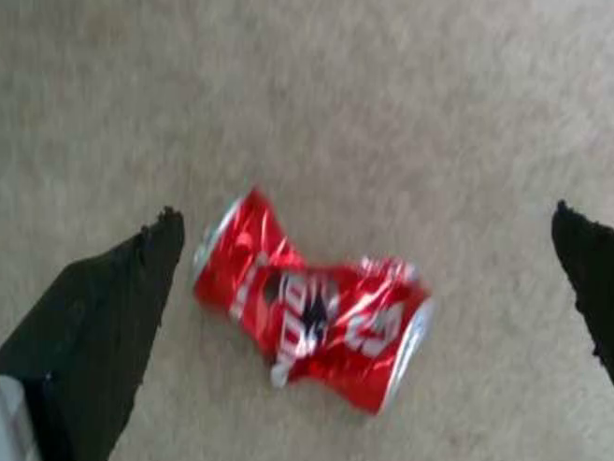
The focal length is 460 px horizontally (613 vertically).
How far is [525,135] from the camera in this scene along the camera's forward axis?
0.31 metres

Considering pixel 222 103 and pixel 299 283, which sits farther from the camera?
pixel 222 103

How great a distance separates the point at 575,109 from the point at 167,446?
1.049 ft

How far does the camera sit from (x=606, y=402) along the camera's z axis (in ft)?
0.87

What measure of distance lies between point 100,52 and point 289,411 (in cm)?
19.7

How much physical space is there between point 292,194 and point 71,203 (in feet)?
0.40

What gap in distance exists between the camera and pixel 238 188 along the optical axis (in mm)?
272

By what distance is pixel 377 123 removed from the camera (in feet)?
0.98

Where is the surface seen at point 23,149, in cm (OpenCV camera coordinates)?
(-15.6, -3.4, 26.3)

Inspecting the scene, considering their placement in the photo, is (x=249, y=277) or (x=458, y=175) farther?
(x=458, y=175)

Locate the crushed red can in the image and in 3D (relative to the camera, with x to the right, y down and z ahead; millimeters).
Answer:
[311,303], at (3, 28, 232)

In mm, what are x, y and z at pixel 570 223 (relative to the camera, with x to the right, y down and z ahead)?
(70, -2, 115)

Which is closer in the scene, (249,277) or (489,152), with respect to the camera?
(249,277)

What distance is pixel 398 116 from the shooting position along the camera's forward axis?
0.30 meters

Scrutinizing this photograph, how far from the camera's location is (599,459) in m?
0.26

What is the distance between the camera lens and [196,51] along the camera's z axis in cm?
29.4

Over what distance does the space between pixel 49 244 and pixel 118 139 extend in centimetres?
5.7

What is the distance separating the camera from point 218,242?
203 millimetres
